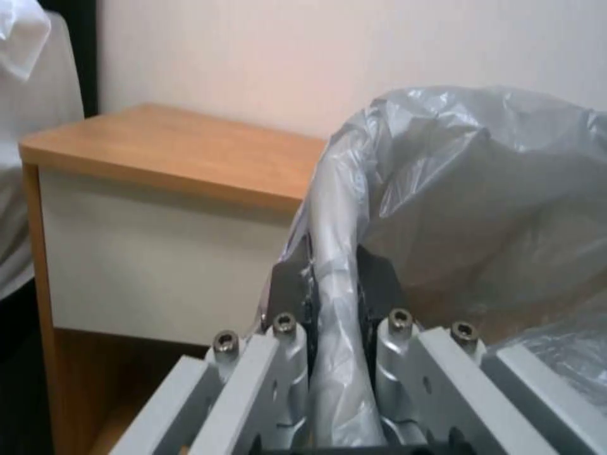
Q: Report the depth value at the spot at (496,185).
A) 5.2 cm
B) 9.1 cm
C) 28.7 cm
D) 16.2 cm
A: D
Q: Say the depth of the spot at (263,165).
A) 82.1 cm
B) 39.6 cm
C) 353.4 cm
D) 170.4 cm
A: B
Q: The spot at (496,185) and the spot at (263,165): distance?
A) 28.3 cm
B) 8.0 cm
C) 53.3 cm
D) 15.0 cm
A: A
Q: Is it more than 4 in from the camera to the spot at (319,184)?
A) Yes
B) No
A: A
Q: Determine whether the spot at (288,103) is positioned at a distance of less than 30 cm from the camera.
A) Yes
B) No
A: B
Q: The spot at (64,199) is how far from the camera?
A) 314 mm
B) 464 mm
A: A
